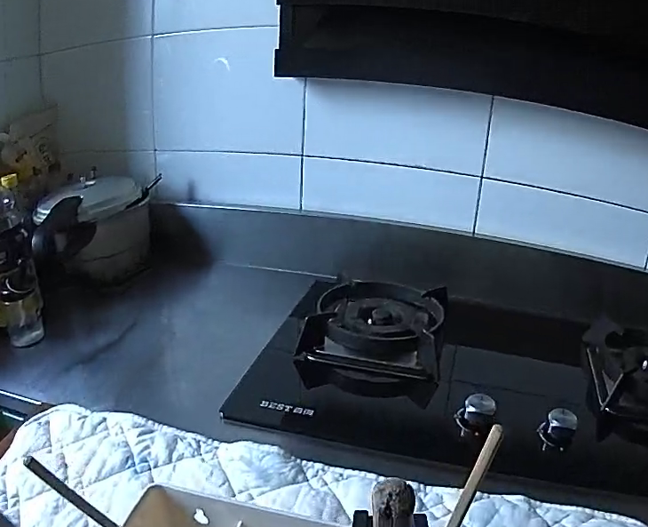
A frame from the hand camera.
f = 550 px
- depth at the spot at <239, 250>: 1.118 metres
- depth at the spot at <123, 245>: 1.020 metres
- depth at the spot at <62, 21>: 1.077 metres
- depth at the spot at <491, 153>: 0.931 metres
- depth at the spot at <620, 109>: 0.763 metres
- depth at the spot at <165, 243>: 1.155 metres
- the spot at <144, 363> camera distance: 0.791 metres
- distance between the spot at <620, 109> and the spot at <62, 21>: 1.147 metres
